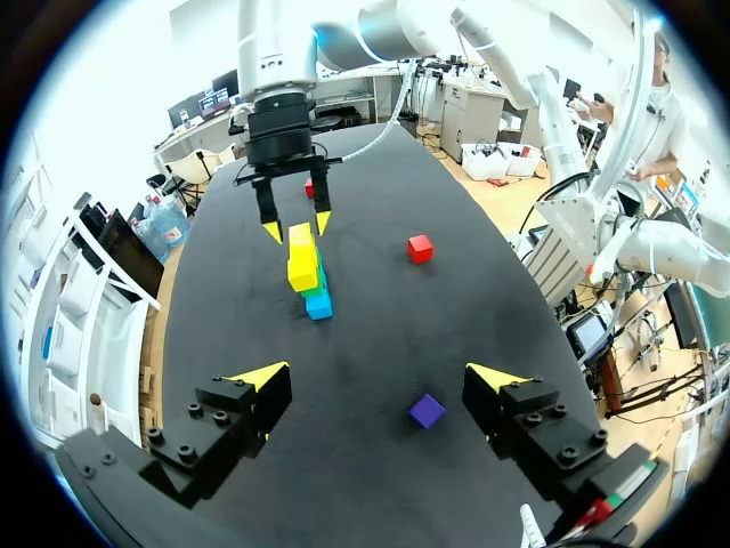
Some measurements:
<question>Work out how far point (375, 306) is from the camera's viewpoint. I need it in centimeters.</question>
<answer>Roughly 34.5 centimeters</answer>
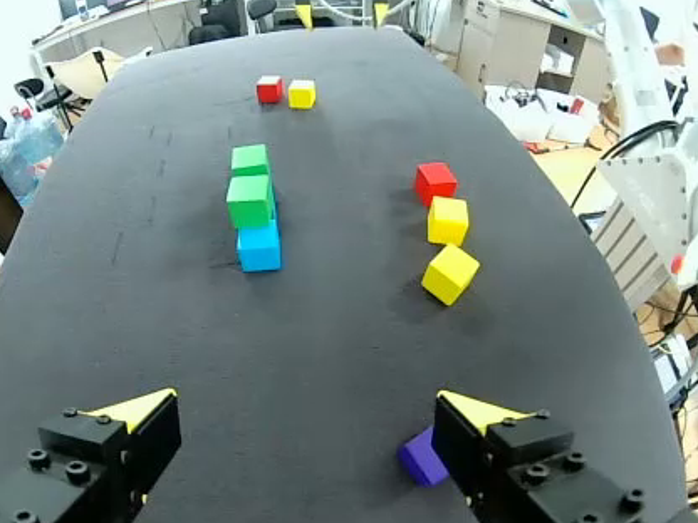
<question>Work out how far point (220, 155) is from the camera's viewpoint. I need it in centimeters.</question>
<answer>Roughly 38.2 centimeters</answer>
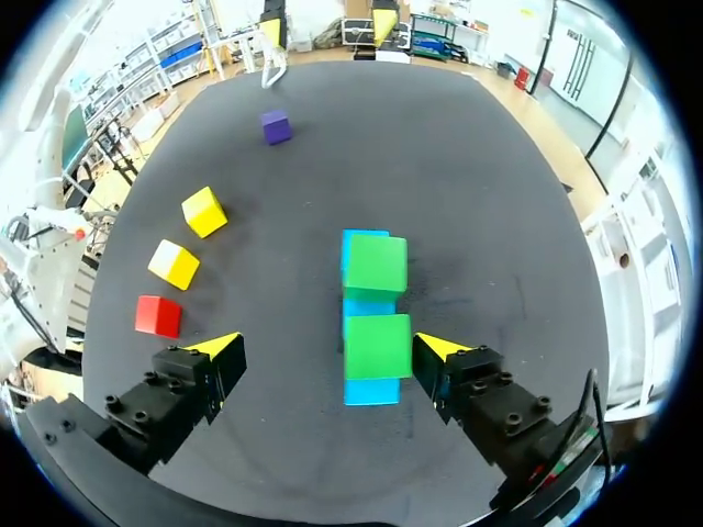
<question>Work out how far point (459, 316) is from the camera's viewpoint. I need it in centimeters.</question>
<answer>Roughly 15.6 centimeters</answer>
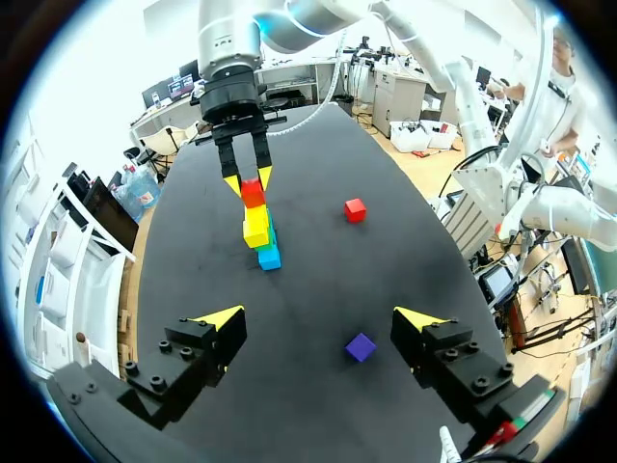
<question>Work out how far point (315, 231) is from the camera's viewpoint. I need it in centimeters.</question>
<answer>Roughly 37.7 centimeters</answer>
